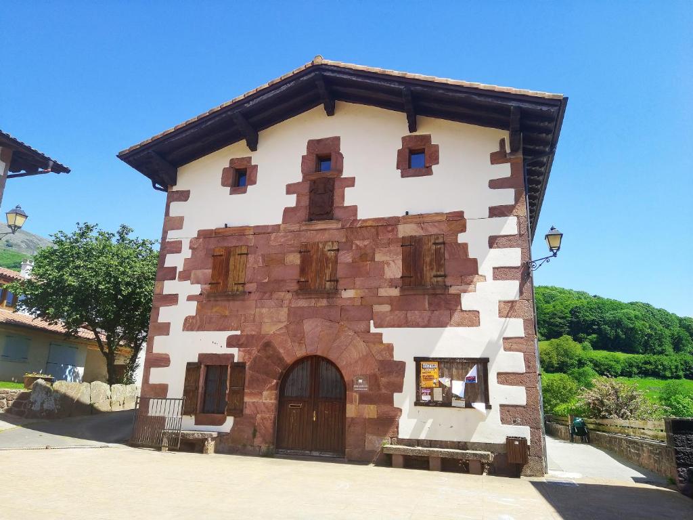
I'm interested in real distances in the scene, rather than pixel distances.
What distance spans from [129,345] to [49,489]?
62.4 feet

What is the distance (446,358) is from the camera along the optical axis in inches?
405

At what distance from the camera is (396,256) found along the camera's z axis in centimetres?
1120

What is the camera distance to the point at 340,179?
12.2 m

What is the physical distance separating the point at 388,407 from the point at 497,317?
279cm

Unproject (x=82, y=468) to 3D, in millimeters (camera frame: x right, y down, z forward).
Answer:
(-4107, 3244, 8117)

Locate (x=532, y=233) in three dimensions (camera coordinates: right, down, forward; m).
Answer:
(6.04, -0.87, 16.98)

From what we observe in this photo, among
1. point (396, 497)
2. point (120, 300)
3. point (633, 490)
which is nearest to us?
point (396, 497)

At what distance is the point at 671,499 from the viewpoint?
24.4 feet

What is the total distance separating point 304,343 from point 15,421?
9154 mm

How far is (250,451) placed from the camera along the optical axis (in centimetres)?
1100

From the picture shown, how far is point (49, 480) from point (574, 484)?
7.96 m

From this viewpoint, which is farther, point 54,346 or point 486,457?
point 54,346

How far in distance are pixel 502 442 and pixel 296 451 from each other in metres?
4.17

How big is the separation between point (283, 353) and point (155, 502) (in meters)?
5.47

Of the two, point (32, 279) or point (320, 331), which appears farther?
point (32, 279)

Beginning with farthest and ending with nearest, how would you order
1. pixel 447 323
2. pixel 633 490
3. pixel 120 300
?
1. pixel 120 300
2. pixel 447 323
3. pixel 633 490

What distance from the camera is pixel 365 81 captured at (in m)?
11.7

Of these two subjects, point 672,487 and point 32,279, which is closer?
point 672,487

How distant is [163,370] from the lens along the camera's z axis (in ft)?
39.6

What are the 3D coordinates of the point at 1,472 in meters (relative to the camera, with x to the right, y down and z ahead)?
(-4.93, 3.04, 7.45)

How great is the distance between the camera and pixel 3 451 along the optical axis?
989 centimetres

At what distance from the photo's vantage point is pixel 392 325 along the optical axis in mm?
10766
